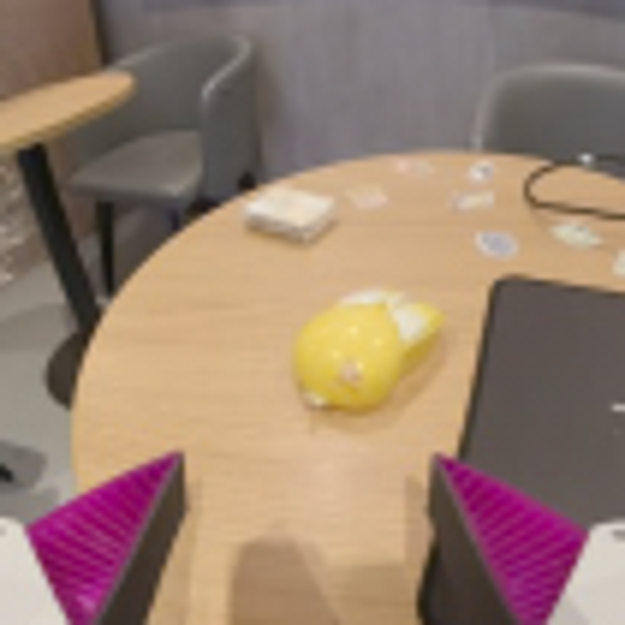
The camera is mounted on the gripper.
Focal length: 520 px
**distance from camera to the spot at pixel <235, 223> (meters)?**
0.439

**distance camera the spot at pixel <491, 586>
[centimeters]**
9.7

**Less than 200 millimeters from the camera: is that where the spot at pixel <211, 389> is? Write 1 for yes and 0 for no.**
0

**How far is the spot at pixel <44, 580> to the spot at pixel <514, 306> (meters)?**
0.286

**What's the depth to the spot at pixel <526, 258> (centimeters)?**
36.9

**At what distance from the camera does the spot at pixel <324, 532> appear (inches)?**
8.6

